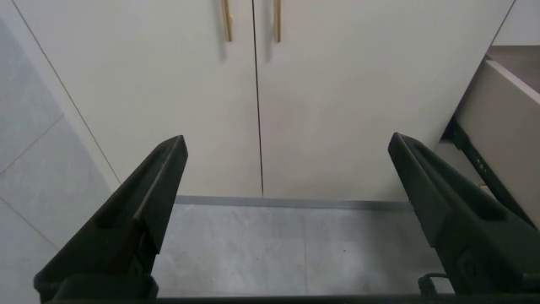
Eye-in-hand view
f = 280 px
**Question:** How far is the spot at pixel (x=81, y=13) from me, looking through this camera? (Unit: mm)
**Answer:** 449

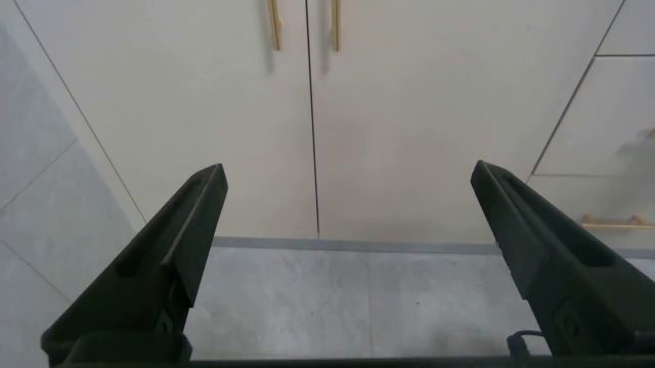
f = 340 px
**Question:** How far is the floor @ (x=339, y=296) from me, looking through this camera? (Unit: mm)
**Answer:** 769

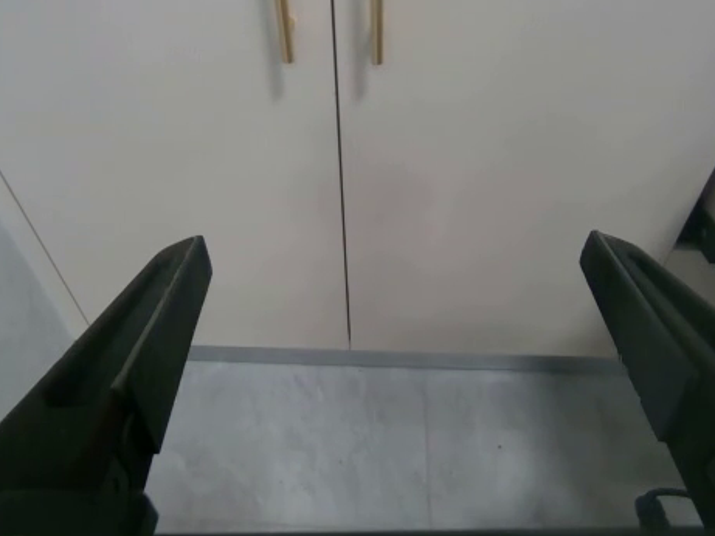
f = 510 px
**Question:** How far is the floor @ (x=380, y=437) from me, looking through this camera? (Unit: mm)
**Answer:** 767

